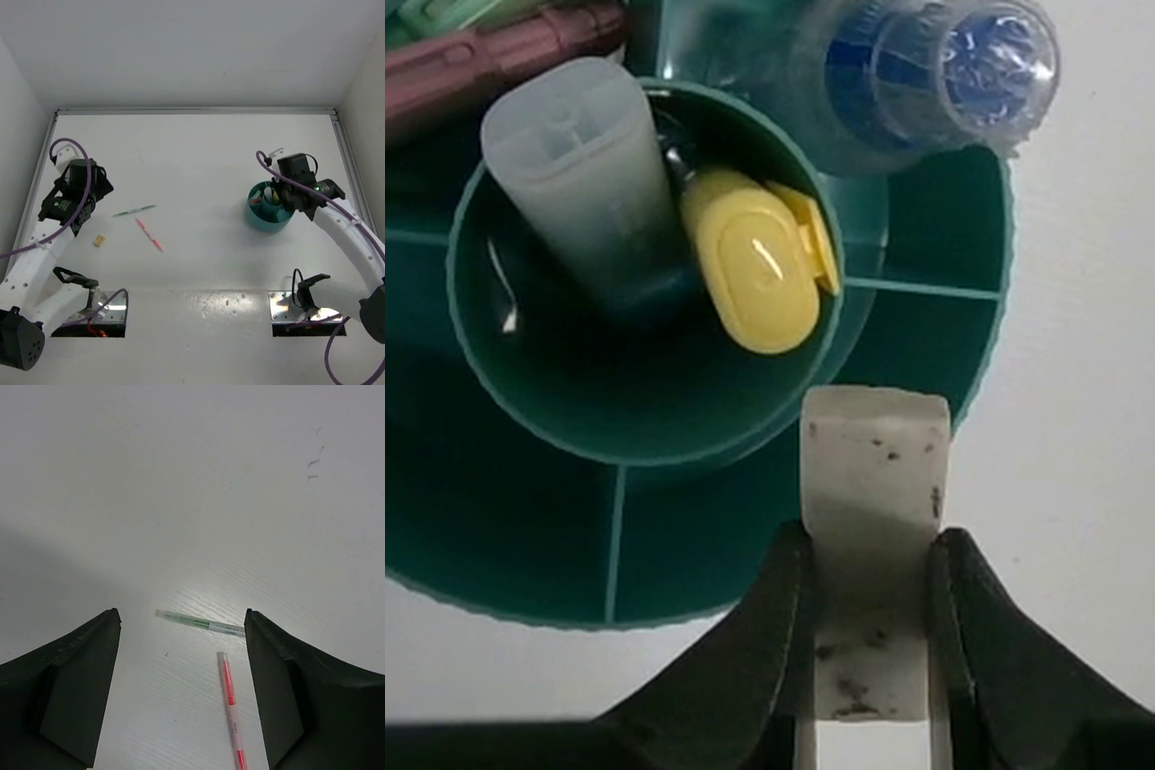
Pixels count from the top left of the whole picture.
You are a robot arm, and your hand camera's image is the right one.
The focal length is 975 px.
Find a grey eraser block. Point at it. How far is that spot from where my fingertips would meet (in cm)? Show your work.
Where the fingertips would meet: at (877, 541), depth ≈ 14.9 cm
Grey eraser block: at (875, 477), depth ≈ 12.9 cm
Ahead = object depth - fingertip depth = 12.9 - 14.9 = -2.0 cm
Right of the fingertips ≈ 0.0 cm
Down from the fingertips ≈ -1.1 cm
Straight-line distance = √(ahead² + right² + down²) = √((-2.0)² + 0.0² + (-1.1)²) = 2.3 cm
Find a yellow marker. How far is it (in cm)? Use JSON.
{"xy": [751, 264], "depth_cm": 13.3}
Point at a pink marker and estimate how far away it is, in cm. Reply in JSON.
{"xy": [410, 73], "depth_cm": 18.1}
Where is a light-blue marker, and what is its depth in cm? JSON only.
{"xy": [595, 190], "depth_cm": 13.9}
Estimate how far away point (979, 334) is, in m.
0.21
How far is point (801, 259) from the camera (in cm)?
13.6
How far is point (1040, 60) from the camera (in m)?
0.12
